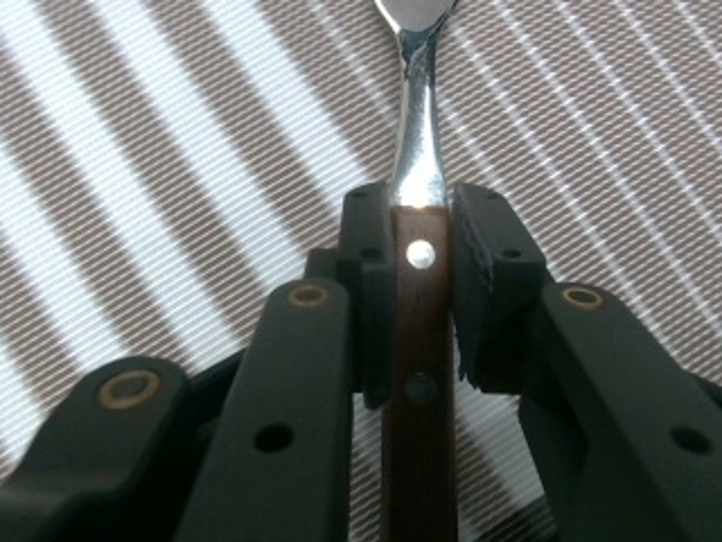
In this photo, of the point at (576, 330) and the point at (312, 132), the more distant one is the point at (312, 132).
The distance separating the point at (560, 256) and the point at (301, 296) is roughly 6.3 centimetres.
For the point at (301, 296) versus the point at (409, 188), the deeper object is the point at (409, 188).
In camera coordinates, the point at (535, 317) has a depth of 8.0 centimetres.
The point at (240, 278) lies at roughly 11.2 centimetres from the camera.
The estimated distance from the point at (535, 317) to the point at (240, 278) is 6.5 centimetres.
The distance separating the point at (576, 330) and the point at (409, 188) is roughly 4.6 centimetres.
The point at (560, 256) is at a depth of 11.0 centimetres.
